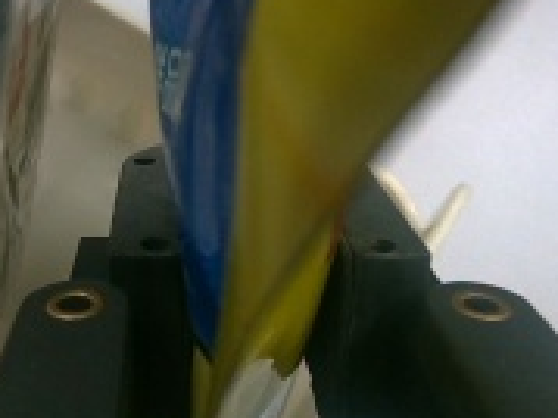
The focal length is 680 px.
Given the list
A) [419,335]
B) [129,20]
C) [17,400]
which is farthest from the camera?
[129,20]

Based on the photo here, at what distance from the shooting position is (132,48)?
0.23 metres

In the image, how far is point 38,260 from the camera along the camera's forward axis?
0.737 ft

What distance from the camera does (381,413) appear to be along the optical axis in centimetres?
9.2

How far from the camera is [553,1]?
327 mm

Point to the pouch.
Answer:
(313,95)

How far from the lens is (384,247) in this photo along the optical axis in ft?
0.29

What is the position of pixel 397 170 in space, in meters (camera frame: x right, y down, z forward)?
(0.043, -0.014, 0.263)

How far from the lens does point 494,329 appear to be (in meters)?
0.08

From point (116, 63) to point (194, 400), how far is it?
17.7 centimetres

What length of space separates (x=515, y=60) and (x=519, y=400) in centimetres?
26.2

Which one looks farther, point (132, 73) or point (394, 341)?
point (132, 73)

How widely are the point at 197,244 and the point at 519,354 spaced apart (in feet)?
0.12

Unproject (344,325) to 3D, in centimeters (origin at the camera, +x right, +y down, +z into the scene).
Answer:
(0.8, 1.5, 8.8)

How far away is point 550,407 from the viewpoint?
65 millimetres

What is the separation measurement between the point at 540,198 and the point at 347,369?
0.647 feet

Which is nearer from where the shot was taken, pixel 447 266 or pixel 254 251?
pixel 254 251

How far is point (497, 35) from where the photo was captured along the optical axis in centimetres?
31.1
